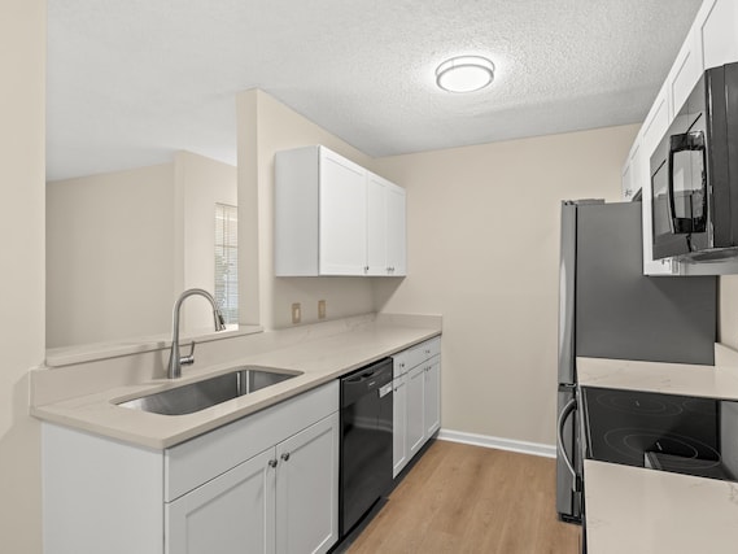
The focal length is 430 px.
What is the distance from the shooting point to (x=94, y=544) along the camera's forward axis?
131 cm

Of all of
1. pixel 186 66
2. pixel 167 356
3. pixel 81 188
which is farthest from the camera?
pixel 81 188

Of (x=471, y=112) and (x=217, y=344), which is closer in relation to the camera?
(x=217, y=344)

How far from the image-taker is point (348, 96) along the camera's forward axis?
2.60m

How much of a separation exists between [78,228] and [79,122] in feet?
6.63

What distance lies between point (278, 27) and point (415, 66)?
28.5 inches

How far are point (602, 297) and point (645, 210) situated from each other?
0.48 m

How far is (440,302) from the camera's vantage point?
3.59 m

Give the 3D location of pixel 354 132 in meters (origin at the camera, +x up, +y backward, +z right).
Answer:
(1.09, -3.24, -0.10)

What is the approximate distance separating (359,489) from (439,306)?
1.78 metres

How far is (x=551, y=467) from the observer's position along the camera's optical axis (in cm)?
297

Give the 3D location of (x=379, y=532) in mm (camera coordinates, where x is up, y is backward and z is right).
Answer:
(-1328, -2214, 56)

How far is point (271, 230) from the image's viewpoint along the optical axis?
2.64 m

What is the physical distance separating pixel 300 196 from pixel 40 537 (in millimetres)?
1881

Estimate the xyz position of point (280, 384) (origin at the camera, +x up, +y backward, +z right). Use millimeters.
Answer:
(-431, -1718, -352)

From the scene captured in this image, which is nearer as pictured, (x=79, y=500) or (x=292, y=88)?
(x=79, y=500)

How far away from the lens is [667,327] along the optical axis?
6.99 ft

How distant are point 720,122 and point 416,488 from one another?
2.47m

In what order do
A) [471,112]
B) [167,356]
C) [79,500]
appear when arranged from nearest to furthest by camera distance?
[79,500] < [167,356] < [471,112]

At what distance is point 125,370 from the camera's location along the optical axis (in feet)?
5.68

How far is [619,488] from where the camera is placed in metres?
0.88

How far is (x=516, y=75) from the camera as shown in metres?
2.31

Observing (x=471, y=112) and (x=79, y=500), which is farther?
(x=471, y=112)
